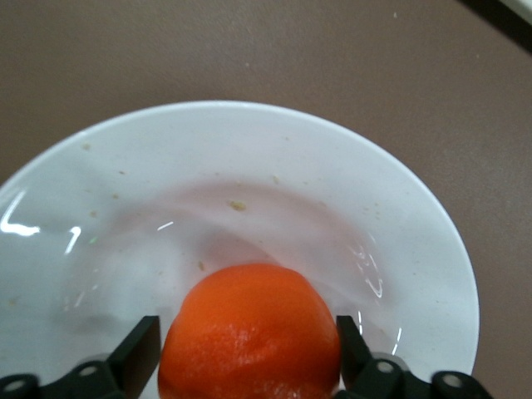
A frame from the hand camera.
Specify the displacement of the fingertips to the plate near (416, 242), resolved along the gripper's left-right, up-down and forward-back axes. 7.6 centimetres right / 4.6 centimetres up / 1.6 centimetres back
